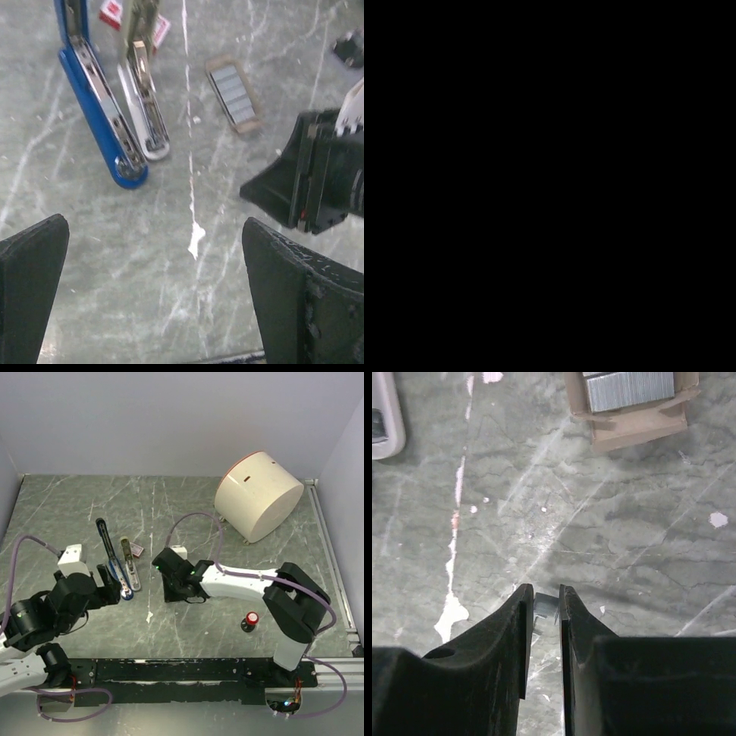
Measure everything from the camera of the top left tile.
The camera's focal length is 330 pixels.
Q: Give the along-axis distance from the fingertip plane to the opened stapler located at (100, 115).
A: around 16.6 cm
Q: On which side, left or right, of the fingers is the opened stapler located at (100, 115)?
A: left
